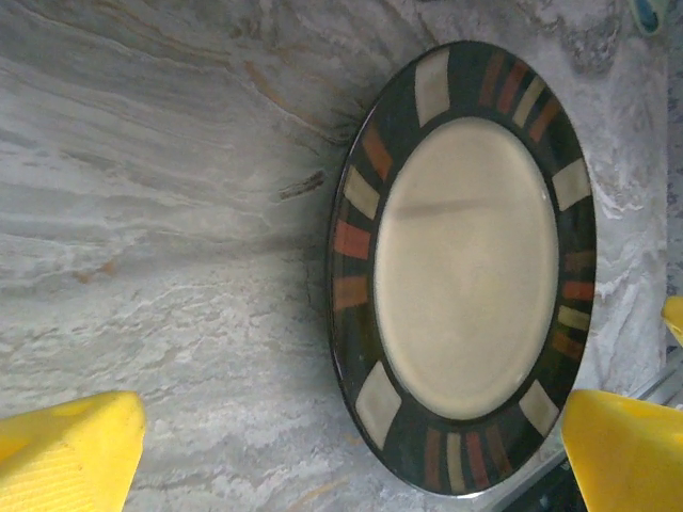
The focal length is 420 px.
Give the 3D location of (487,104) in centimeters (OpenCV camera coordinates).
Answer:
(7.3, -7.9, 21.7)

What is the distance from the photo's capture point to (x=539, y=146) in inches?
9.81

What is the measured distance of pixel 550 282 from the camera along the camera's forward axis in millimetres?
271

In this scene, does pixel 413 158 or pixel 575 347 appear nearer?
pixel 413 158

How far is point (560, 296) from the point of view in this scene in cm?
27.4

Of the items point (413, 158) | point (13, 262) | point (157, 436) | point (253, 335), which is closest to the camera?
point (13, 262)

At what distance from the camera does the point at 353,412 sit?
0.16 metres

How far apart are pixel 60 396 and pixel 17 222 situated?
0.169 ft

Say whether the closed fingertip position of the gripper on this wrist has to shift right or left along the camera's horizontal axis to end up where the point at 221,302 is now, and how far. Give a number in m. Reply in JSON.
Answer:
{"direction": "left", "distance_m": 0.046}

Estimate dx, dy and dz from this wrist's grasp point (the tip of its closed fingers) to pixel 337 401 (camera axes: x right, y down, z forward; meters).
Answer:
(-0.005, 0.029, 0.092)

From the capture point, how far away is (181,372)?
0.14 m

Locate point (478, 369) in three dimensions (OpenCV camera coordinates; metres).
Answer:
(0.073, 0.063, 0.231)

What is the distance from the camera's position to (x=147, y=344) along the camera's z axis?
0.14 m

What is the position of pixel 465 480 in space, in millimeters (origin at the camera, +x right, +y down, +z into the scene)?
(58, 109, 202)

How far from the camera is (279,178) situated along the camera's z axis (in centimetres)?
16.4

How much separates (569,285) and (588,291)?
0.054 feet

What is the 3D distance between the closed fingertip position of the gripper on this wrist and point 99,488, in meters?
0.05

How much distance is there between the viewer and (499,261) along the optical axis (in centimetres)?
24.2

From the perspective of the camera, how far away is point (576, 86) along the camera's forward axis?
31.6 centimetres

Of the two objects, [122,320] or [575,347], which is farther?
[575,347]

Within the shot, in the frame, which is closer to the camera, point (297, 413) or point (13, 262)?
point (13, 262)

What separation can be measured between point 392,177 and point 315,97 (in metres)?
0.05

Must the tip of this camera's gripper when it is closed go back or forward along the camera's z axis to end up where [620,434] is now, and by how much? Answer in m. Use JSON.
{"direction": "back", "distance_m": 0.019}

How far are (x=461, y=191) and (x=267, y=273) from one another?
11.4 cm

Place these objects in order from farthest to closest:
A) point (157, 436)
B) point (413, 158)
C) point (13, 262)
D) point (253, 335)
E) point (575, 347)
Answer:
point (575, 347)
point (413, 158)
point (253, 335)
point (157, 436)
point (13, 262)

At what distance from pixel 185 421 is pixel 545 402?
0.696 ft

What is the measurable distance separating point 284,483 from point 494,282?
6.00 inches
